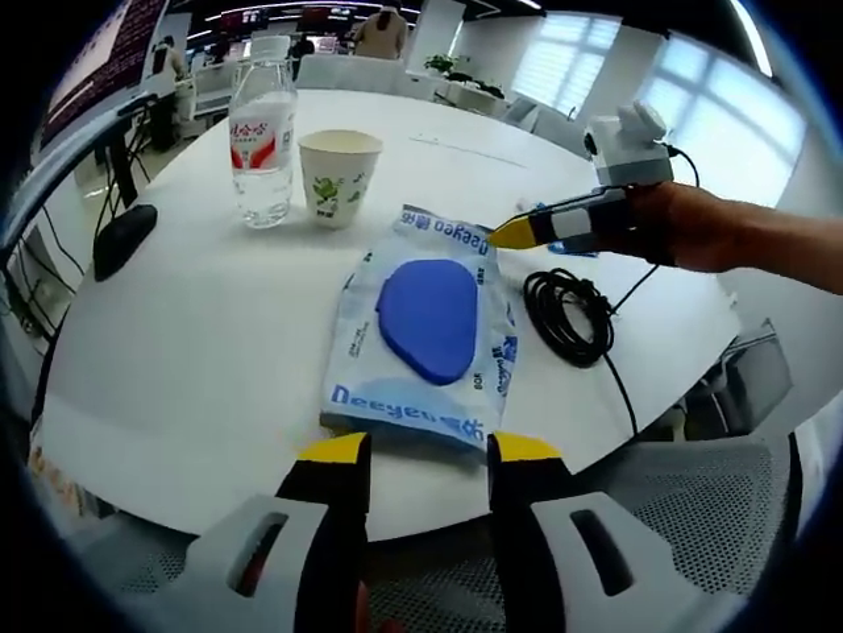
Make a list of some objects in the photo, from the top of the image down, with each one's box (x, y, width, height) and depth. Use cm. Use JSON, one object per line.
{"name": "clear plastic water bottle", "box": [229, 36, 69, 192], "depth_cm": 13.0}
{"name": "gray mesh chair", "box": [501, 96, 36, 35], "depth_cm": 204.3}
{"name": "gray mesh chair", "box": [532, 107, 58, 53], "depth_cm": 137.0}
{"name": "paper cup", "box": [299, 129, 84, 99], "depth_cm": 18.5}
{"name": "blue wet wipes pack", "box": [320, 206, 198, 245], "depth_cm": 18.0}

